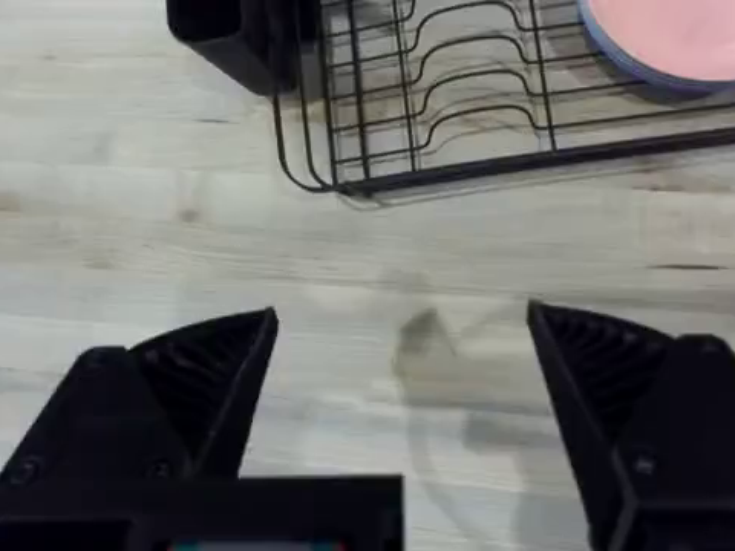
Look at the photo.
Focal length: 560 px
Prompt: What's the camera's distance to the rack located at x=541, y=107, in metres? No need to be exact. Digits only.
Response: 0.44

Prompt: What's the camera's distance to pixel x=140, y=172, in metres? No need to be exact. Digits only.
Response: 0.50

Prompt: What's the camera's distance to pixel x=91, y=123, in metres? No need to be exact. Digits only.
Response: 0.52

